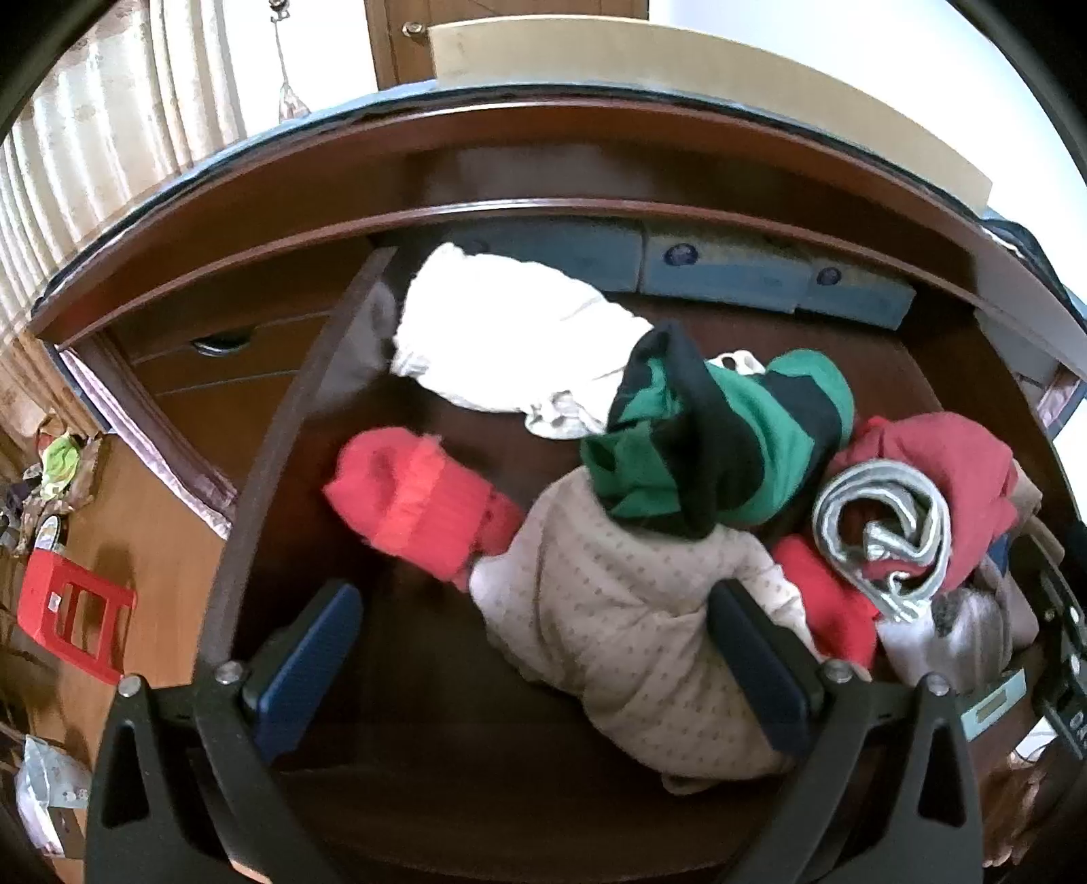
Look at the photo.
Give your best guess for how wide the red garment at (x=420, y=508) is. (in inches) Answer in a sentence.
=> That'd be about 1.5 inches.
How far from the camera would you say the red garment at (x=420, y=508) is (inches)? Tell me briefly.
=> Roughly 4.9 inches from the viewpoint.
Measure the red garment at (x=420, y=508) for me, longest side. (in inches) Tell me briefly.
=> Roughly 2.2 inches at its longest.
